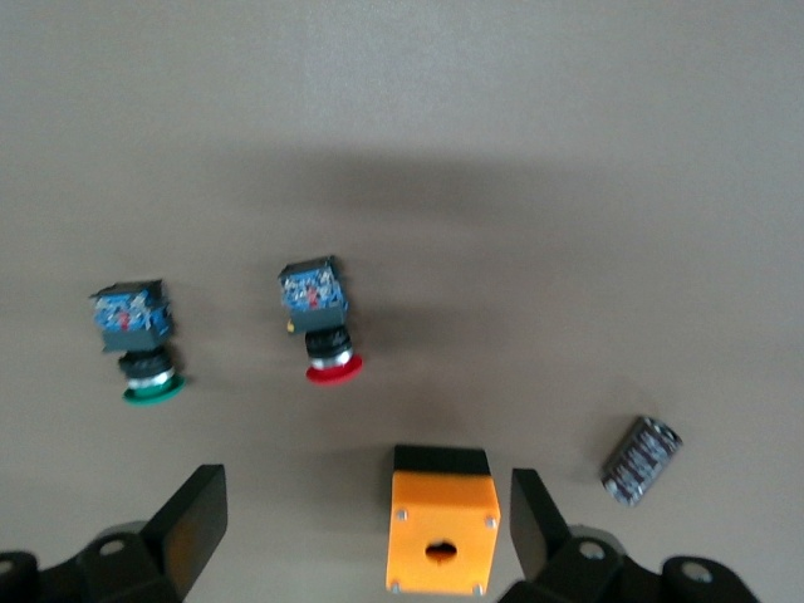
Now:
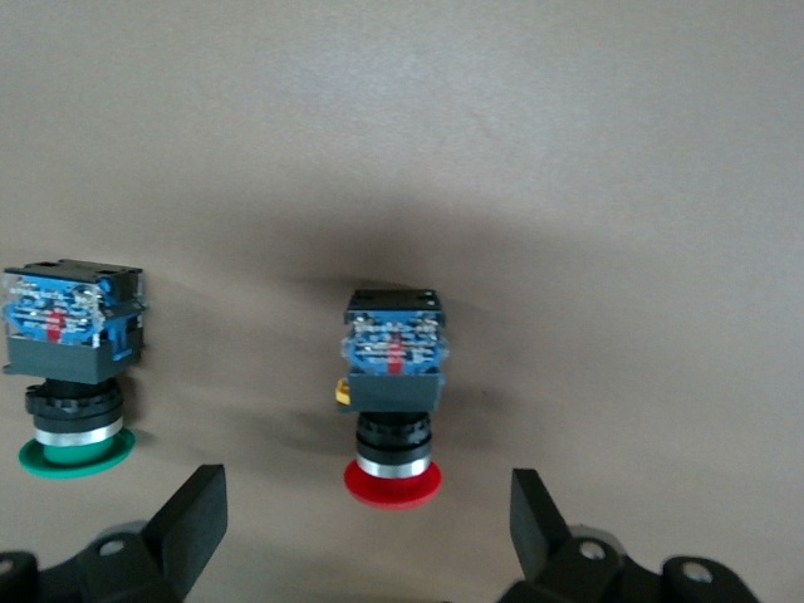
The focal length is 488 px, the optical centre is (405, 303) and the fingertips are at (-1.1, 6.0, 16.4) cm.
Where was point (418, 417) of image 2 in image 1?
[337, 329]
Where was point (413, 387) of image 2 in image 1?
[327, 312]
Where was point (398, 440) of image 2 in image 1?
[328, 344]
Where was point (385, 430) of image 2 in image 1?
[318, 341]
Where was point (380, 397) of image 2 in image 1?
[310, 322]
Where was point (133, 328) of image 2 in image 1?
[166, 314]
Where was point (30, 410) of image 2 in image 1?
[123, 369]
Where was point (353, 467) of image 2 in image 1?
[310, 366]
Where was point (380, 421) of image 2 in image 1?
[315, 336]
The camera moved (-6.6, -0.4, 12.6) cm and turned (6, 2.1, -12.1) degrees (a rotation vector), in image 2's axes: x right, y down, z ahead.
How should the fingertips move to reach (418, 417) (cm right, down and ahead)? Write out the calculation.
In image 1: (337, 329)
Lens distortion: small
With the camera's turn undone = (337, 329) rotated by (-6, -2.1, 12.1) degrees = (309, 364)
Shift in x = 309 - 418 = -109 px
Pixels from centre = 309 - 405 = -96 px
Depth = (focal length * move right - pixels from centre * move ahead) / shift = (488 * (-6.6) - (-96) * 12.6) / (-109) = (-3220.8 - (-1209.6)) / (-109) = -2011.2 / (-109) = 18.5 cm
Right of the camera = (x - centre x) * depth / focal length = (418 - 405) * 18.5 / 488 = 0.5 cm
Down from the camera = (y - centre y) * depth / focal length = (417 - 303) * 18.5 / 488 = 4.3 cm
Offset = (right, down, depth) - fingertips = (0.5, 4.3, 18.5) - (-1.1, 6.0, 16.4) = (1.6, -1.7, 2.1) cm
Would the fingertips close on that exact spot? no
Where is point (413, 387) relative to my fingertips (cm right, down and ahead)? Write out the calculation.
In image 1: (327, 312)
Lens distortion: small
With the camera's turn undone = (327, 312) rotated by (-6, -2.1, 12.1) degrees = (303, 345)
Shift in x = 303 - 413 = -110 px
Pixels from centre = 303 - 405 = -102 px
Depth = (focal length * move right - pixels from centre * move ahead) / shift = (488 * (-6.6) - (-102) * 12.6) / (-110) = (-3220.8 - (-1285.2)) / (-110) = -1935.6 / (-110) = 17.6 cm
Right of the camera = (x - centre x) * depth / focal length = (413 - 405) * 17.6 / 488 = 0.3 cm
Down from the camera = (y - centre y) * depth / focal length = (387 - 303) * 17.6 / 488 = 3.0 cm
Offset = (right, down, depth) - fingertips = (0.3, 3.0, 17.6) - (-1.1, 6.0, 16.4) = (1.4, -3.0, 1.2) cm
Would the fingertips close on that exact spot? no
